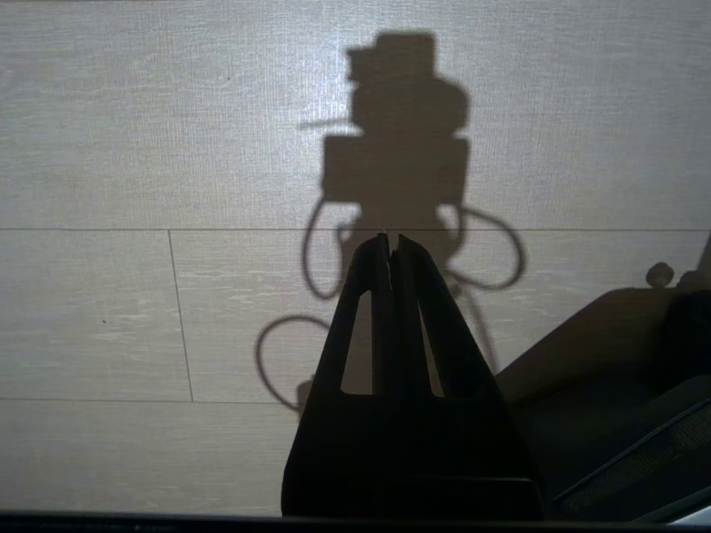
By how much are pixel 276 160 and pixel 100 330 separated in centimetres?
26.0

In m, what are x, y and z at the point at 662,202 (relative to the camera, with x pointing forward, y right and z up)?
(0.445, 0.283, 0.059)

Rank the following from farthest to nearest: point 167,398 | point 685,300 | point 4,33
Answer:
point 167,398, point 685,300, point 4,33

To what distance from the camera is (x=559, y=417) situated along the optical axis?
447 millimetres

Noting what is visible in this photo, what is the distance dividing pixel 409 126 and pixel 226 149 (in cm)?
16.4

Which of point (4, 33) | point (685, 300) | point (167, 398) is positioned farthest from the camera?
point (167, 398)

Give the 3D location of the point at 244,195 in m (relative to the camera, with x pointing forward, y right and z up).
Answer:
(0.443, -0.103, 0.065)

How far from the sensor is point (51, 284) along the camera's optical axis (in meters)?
0.476

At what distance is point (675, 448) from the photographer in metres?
0.288

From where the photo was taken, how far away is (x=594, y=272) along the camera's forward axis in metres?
0.469

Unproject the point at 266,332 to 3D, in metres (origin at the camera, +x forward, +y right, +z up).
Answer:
(0.489, -0.091, -0.068)

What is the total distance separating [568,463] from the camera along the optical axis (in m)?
0.341

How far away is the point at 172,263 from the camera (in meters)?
0.465

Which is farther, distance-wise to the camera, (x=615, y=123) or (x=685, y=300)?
(x=685, y=300)

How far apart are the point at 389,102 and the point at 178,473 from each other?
47.4 cm

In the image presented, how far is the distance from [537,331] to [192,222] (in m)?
0.357

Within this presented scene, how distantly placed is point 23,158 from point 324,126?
27.9 centimetres

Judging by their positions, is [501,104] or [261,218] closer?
[501,104]

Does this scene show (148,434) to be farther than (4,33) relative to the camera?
Yes

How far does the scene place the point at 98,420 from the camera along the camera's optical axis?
532 mm

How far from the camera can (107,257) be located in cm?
46.5

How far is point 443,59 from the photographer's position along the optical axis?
406 millimetres

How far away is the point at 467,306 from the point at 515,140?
0.536 ft
